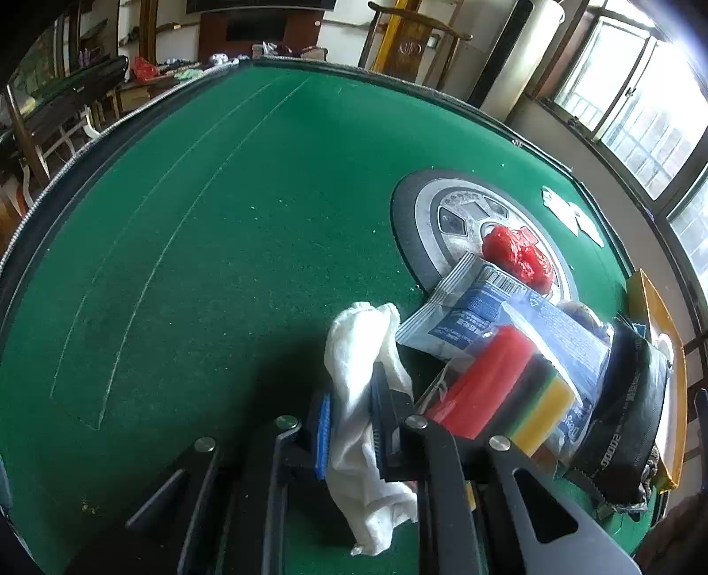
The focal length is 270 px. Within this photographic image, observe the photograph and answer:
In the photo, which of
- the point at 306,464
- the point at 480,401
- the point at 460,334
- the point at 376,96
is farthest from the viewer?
the point at 376,96

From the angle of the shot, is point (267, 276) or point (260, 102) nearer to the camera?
point (267, 276)

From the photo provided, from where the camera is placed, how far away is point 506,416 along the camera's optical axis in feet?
0.263

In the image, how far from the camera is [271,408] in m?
0.116

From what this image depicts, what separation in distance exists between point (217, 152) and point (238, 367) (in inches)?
7.76

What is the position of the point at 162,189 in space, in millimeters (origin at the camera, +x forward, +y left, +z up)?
(168, 152, 88)

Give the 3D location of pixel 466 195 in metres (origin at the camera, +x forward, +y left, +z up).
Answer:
(0.249, -0.119, 0.107)

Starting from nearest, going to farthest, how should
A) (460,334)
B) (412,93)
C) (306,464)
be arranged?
(306,464)
(460,334)
(412,93)

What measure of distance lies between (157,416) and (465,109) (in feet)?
2.139

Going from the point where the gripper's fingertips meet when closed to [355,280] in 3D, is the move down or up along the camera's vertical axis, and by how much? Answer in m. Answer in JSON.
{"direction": "up", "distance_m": 0.046}

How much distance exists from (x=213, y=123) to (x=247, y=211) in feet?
0.550

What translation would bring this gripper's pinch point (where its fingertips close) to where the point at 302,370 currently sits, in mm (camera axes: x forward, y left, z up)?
(-2, 24, 0)

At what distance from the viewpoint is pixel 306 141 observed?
0.235 metres

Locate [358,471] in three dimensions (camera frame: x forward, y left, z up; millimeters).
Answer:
(88, -3, -65)

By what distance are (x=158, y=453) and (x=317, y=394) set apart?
0.088m

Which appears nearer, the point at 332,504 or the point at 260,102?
the point at 332,504

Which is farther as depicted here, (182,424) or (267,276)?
(267,276)

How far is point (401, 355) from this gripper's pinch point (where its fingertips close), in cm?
3.1

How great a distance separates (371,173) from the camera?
22.7 centimetres

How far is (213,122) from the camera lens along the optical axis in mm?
230

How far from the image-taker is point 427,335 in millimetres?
135

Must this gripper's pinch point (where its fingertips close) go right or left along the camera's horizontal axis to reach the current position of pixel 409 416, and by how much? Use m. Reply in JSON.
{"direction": "right", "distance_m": 0.019}

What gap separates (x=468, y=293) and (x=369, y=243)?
0.076 metres

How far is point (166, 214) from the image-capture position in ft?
0.514

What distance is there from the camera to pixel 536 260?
0.157m

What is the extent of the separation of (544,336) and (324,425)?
0.108 meters

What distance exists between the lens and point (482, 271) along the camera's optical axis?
0.480 feet
